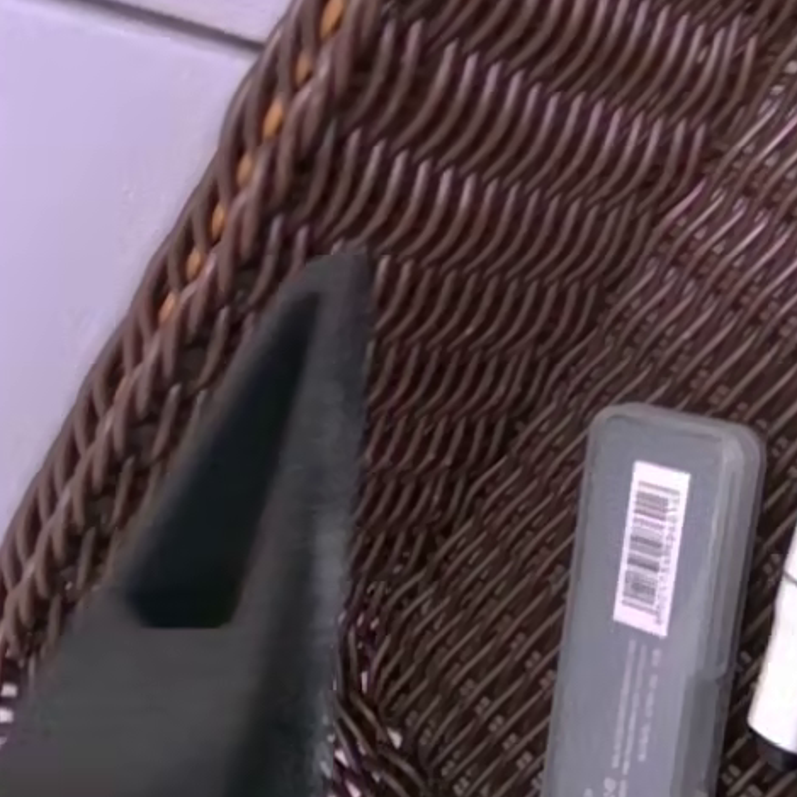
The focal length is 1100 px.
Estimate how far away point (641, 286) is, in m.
0.250
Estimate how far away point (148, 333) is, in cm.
20.1
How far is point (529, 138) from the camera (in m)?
0.214
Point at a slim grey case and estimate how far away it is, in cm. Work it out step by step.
Pixel: (675, 464)
Edges: (560, 655), (729, 678)
Apparent span = √((729 - 560)² + (678 - 655)²) = 171 px
Actual span ≈ 3.5 cm
Distance from the camera = focal length · actual span / apparent span = 1100 · 3.5 / 171 = 22.5 cm
